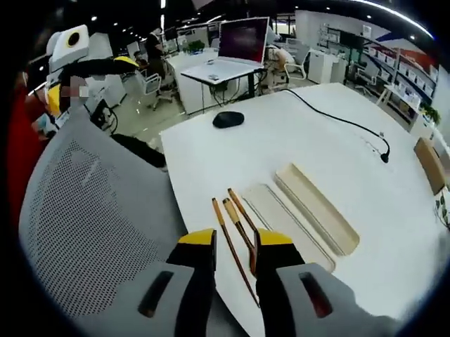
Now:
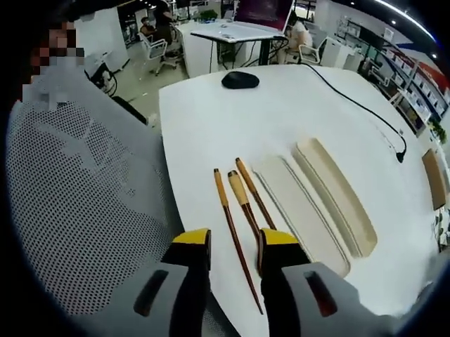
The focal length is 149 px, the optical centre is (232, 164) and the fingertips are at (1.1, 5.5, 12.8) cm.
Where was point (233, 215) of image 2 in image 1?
[229, 231]
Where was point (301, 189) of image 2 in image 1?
[282, 207]
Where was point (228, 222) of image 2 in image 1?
[226, 236]
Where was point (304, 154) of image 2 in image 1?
[282, 179]
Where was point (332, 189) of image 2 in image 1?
[310, 204]
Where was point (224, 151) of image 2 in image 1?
[219, 183]
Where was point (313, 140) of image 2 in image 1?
[292, 165]
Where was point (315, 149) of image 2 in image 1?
[293, 173]
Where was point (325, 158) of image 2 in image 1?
[302, 179]
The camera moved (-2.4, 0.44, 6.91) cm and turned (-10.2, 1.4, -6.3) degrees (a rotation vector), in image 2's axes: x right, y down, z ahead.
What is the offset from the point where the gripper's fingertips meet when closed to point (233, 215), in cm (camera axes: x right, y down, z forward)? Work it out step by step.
Same point in image 1: (229, 231)
Lens distortion: too large to triangulate
Estimated depth ~ 19.4 cm
Right of the camera ~ 0.1 cm
Down from the camera ~ 7.1 cm
Offset = (right, down, depth) - fingertips = (0.1, 7.1, 19.4) - (1.1, 5.5, 12.8) = (-1.0, 1.6, 6.6) cm
Between the fingers? no
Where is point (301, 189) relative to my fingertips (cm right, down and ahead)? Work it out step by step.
Same point in image 1: (282, 207)
Lens distortion: too large to triangulate
Estimated depth ~ 21.1 cm
Right of the camera ~ 10.6 cm
Down from the camera ~ 3.9 cm
Offset = (right, down, depth) - fingertips = (10.6, 3.9, 21.1) - (1.1, 5.5, 12.8) = (9.5, -1.6, 8.3) cm
Between the fingers? no
